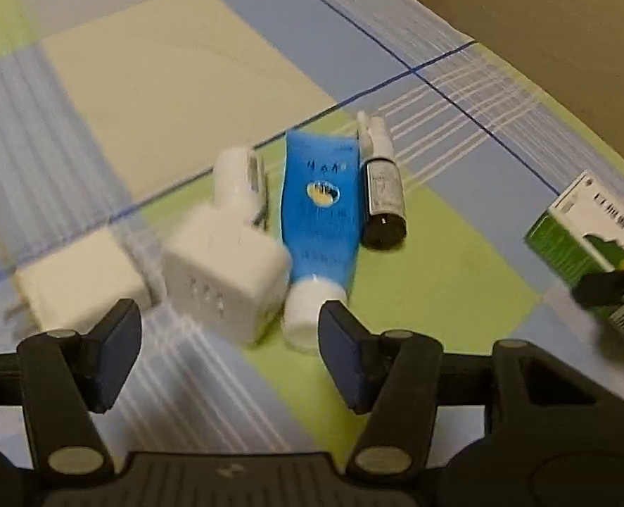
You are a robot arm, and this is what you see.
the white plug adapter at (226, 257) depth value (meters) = 0.196
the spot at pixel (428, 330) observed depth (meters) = 0.258
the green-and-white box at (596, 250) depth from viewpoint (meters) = 0.260
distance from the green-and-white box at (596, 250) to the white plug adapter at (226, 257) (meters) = 0.200
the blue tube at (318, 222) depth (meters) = 0.268
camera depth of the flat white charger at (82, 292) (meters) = 0.211
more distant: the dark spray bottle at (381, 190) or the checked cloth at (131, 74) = checked cloth
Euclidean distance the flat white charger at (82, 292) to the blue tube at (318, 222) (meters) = 0.121
